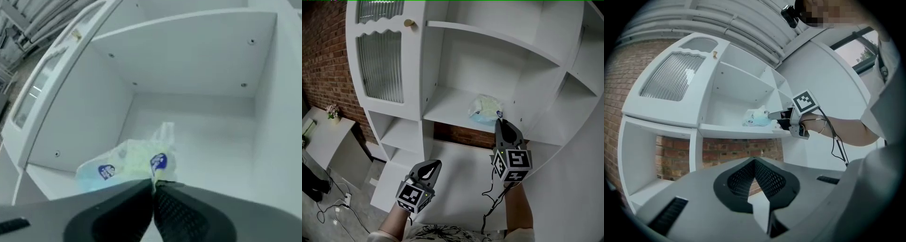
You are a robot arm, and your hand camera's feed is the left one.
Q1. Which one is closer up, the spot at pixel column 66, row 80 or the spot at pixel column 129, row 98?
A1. spot at pixel column 66, row 80

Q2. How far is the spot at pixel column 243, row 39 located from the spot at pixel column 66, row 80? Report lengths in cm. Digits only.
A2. 35

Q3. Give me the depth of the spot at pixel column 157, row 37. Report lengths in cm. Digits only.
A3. 24

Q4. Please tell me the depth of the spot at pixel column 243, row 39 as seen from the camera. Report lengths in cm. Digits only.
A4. 18

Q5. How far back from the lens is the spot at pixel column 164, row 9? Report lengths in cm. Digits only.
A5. 43

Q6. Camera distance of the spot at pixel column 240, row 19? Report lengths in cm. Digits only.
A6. 15

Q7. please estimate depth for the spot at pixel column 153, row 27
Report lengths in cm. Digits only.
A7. 22

